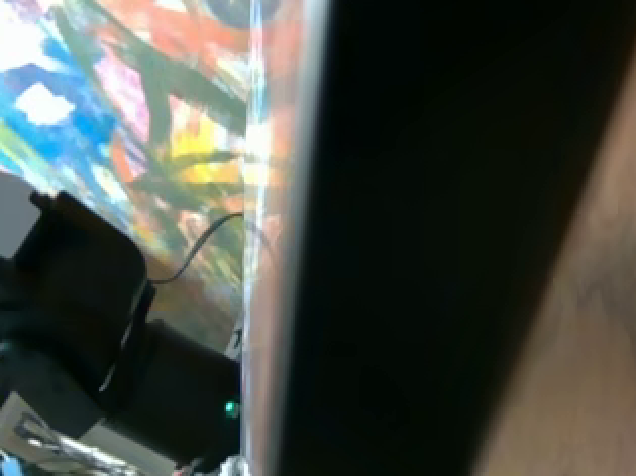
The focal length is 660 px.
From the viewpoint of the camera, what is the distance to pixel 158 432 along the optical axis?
0.318m

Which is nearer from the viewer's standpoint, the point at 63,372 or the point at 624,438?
the point at 624,438

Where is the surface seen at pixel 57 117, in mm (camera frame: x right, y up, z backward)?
(-496, 229, -1228)

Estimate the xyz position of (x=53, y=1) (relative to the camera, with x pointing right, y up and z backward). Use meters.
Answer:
(-0.401, 0.359, -0.979)

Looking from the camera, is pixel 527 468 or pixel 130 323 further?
pixel 130 323

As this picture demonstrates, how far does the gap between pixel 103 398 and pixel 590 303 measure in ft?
0.699

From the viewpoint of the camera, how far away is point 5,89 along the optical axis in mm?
1207

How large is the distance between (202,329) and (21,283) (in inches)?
60.77

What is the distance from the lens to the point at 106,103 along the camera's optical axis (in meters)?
1.143

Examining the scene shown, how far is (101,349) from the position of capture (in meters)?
0.300

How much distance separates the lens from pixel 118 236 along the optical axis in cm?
31.8

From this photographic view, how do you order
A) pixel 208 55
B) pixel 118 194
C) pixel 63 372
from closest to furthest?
1. pixel 63 372
2. pixel 208 55
3. pixel 118 194

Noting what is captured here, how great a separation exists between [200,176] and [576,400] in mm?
1079

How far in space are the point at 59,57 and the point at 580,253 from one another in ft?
3.399

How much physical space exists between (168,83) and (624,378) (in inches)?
37.70

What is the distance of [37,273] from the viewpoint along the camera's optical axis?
11.40 inches

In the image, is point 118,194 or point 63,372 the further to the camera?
point 118,194

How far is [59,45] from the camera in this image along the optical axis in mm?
1056

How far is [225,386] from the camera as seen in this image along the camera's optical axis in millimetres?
332

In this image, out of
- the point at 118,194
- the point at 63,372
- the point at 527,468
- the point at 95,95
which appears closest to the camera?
the point at 527,468

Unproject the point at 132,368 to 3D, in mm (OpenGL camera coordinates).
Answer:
(-90, -63, -311)

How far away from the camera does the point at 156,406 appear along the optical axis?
31.5cm
